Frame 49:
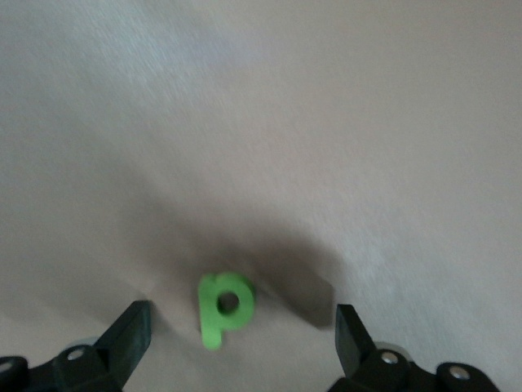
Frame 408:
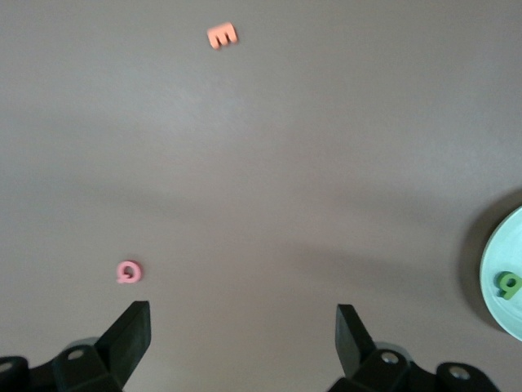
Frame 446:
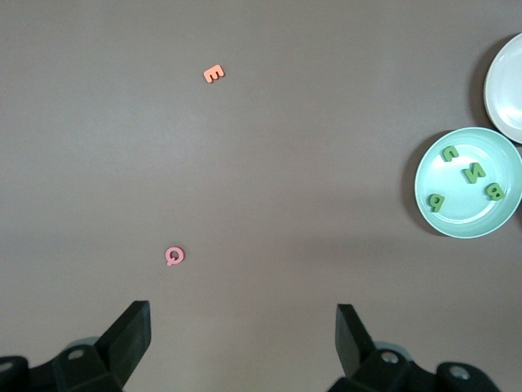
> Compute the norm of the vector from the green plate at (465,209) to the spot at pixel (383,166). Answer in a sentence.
A straight line from the green plate at (465,209) to the spot at pixel (383,166) would be 6.9 inches long.
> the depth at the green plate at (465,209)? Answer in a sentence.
The camera's distance to the green plate at (465,209) comes out to 23.1 inches.
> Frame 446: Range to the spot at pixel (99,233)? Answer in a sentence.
The camera is separated from the spot at pixel (99,233) by 23.1 inches.
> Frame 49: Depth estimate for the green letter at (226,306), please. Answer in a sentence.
Measured from the camera, the green letter at (226,306) is 5.9 inches away.
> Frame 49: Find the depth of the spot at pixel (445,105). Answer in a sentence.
The spot at pixel (445,105) is at a depth of 5.8 inches.
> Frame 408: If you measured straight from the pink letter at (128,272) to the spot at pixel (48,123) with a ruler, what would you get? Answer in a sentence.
The straight-line distance between the pink letter at (128,272) and the spot at pixel (48,123) is 9.1 inches.
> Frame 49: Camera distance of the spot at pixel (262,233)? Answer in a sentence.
The camera's distance to the spot at pixel (262,233) comes out to 5.8 inches.
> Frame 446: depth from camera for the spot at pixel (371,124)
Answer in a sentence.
From the lens, the spot at pixel (371,124) is about 22.5 inches away.
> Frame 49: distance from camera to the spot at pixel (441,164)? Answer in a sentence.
The range from the camera to the spot at pixel (441,164) is 5.9 inches.
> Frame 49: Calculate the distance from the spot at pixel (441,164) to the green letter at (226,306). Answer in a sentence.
The spot at pixel (441,164) and the green letter at (226,306) sit about 4.8 inches from each other.
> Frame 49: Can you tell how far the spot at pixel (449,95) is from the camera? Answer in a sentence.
Along the camera's viewing axis, the spot at pixel (449,95) is 5.8 inches out.
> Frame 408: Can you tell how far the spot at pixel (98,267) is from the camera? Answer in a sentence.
Seen from the camera, the spot at pixel (98,267) lies at a depth of 17.7 inches.
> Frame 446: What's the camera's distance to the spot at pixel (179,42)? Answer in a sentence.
The camera's distance to the spot at pixel (179,42) comes out to 21.6 inches.
